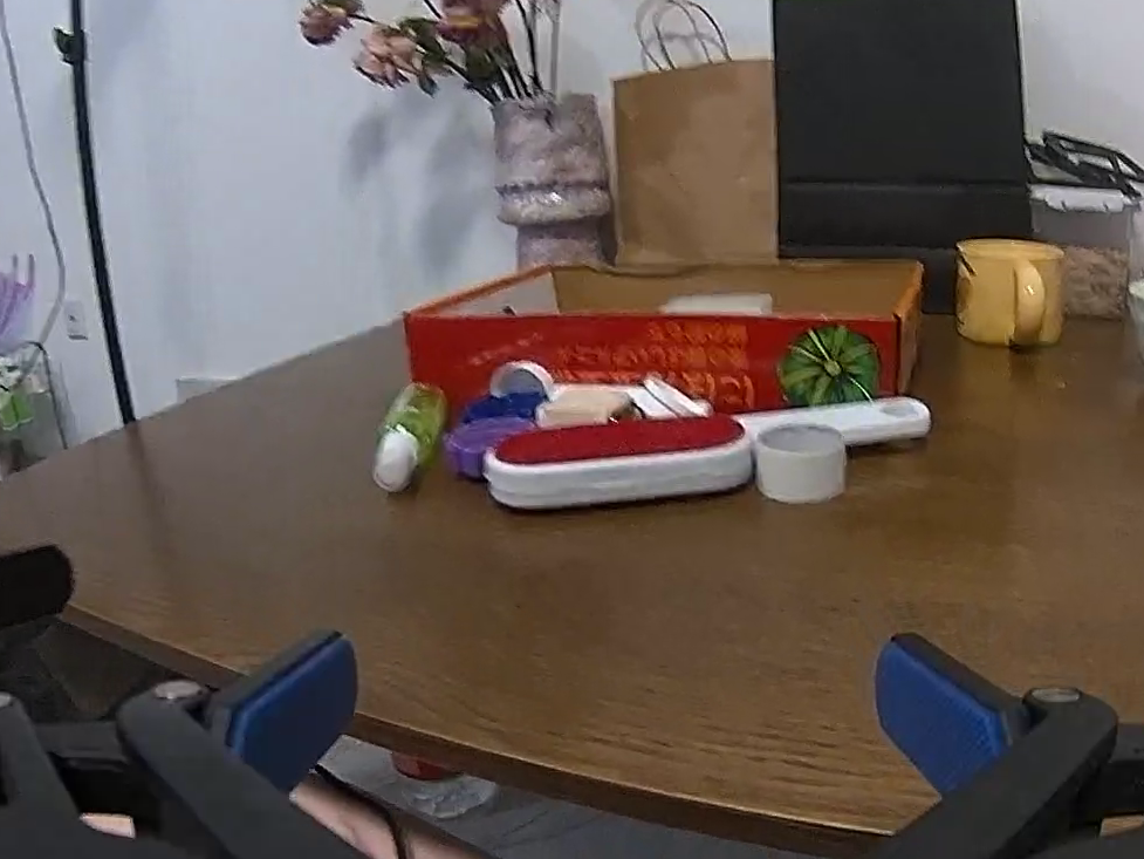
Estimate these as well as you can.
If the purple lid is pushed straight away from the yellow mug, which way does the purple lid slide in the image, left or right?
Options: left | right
left
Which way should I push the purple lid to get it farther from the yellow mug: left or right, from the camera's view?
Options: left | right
left
